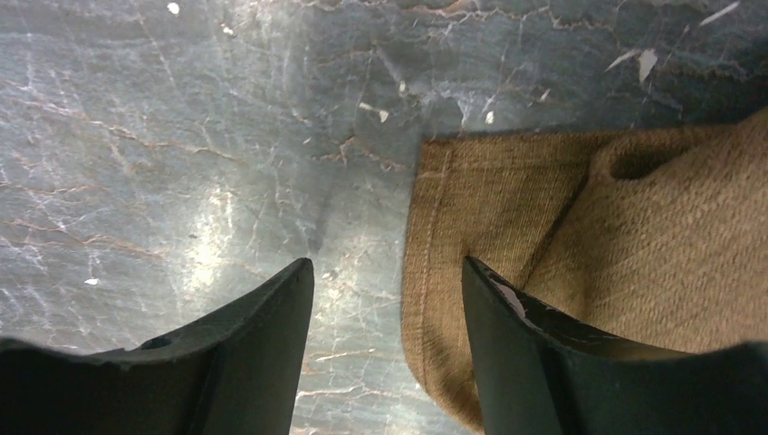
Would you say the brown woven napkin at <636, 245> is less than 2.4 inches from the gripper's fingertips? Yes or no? no
